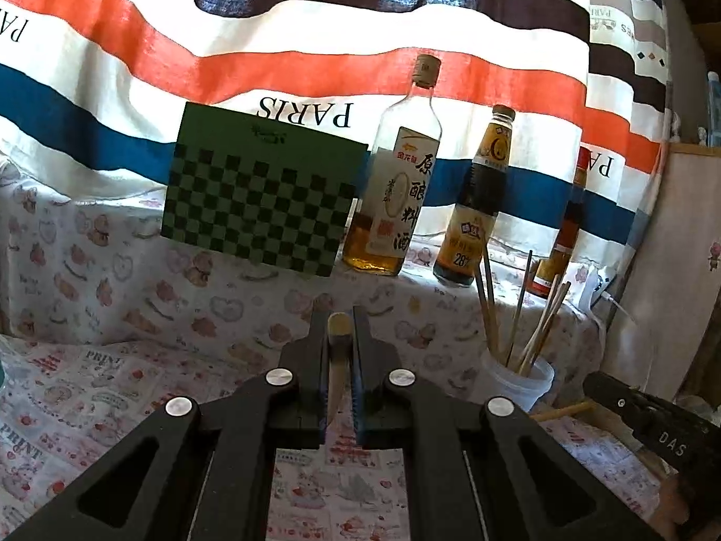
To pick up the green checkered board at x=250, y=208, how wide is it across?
approx. 0.091 m
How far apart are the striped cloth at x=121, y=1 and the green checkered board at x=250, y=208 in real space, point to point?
approx. 0.290 m
